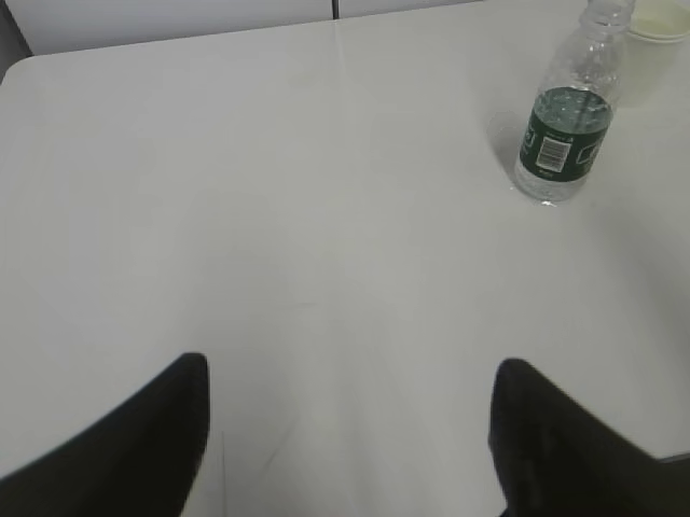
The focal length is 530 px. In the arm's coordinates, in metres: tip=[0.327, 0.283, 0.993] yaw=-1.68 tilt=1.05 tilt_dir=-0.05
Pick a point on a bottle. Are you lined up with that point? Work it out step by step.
Bottle: at (568, 113)
Going straight down, the gripper lands: below the picture
Gap right in the picture ≈ 0.153 m
Gap up in the picture ≈ 0.285 m
Picture right, in the arm's axes = (cos(yaw), sin(yaw)) = (cos(-1.68), sin(-1.68)) = (-0.109, -0.994)
Picture up, in the arm's axes = (-sin(yaw), cos(yaw)) = (0.994, -0.109)
Move = gap right · picture right + gap up · picture up = 0.153 · (-0.109, -0.994) + 0.285 · (0.994, -0.109) = (0.267, -0.183) m
Target = tip + move = (0.327, 0.283) + (0.267, -0.183) = (0.594, 0.100) m
Distance to move = √(0.267² + (-0.183)²) = 0.324 m
Lined up (within 0.02 m)? 0.324 ≥ 0.02, so no
